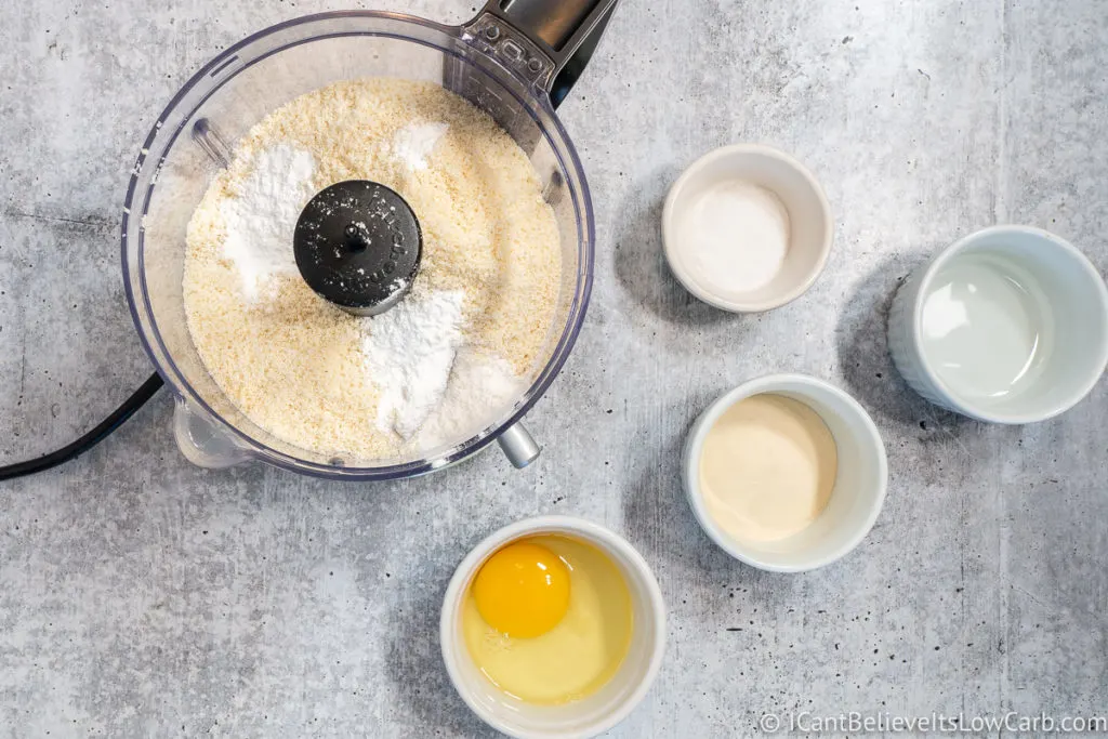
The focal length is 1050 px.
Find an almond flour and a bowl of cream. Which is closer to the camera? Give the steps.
Almond flour: at (347, 352), depth ≈ 36.4 cm
Bowl of cream: at (785, 472), depth ≈ 45.1 cm
Compare the depths: 36.4 < 45.1
Closer to the camera: almond flour
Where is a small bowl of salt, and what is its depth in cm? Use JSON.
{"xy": [746, 228], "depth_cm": 45.2}
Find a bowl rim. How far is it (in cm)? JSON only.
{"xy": [779, 386], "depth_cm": 43.1}
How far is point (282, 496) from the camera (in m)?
0.443
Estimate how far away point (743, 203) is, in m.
0.453
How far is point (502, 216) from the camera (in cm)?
37.7
